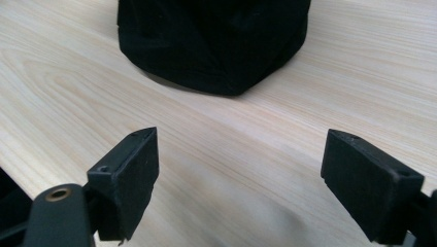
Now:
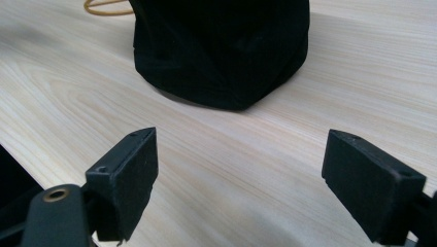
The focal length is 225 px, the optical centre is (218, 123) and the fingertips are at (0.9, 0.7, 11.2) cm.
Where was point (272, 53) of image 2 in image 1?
[270, 32]
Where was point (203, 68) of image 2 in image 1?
[194, 48]
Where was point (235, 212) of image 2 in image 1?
[227, 205]
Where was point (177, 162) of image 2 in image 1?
[165, 151]
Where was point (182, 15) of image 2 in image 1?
out of view
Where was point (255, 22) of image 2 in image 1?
out of view
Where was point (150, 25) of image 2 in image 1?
[136, 0]
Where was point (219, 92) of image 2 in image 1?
[211, 75]
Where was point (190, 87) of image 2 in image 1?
[179, 70]
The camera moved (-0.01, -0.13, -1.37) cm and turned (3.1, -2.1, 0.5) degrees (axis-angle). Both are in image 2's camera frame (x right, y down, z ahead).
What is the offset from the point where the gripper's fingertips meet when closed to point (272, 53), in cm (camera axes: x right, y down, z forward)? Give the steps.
Same point in image 1: (270, 32)
Lens distortion: small
With the camera's turn undone = (270, 32) rotated by (-3.1, 2.1, -0.5) degrees = (277, 45)
Disparity in y = 45 - 53 = -8 px, too small to triangulate
Estimated depth ≈ 17.2 cm
Right of the camera = (x - centre x) * depth / focal length = (272 - 218) * 17.2 / 225 = 4.1 cm
Down from the camera = (y - centre y) * depth / focal length = (53 - 123) * 17.2 / 225 = -5.4 cm
Offset = (right, down, depth) - fingertips = (4.1, -5.4, 17.2) - (0.9, 0.7, 11.2) = (3.2, -6.1, 6.0) cm
Between the fingers? no
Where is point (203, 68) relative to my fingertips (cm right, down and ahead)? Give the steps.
Same point in image 1: (194, 48)
Lens distortion: small
With the camera's turn undone = (194, 48) rotated by (-3.1, 2.1, -0.5) degrees = (202, 62)
Disparity in y = 62 - 68 = -6 px, too small to triangulate
Estimated depth ≈ 17.1 cm
Right of the camera = (x - centre x) * depth / focal length = (203 - 218) * 17.1 / 225 = -1.1 cm
Down from the camera = (y - centre y) * depth / focal length = (68 - 123) * 17.1 / 225 = -4.2 cm
Offset = (right, down, depth) - fingertips = (-1.1, -4.2, 17.1) - (0.9, 0.7, 11.2) = (-2.0, -4.9, 5.9) cm
Between the fingers? no
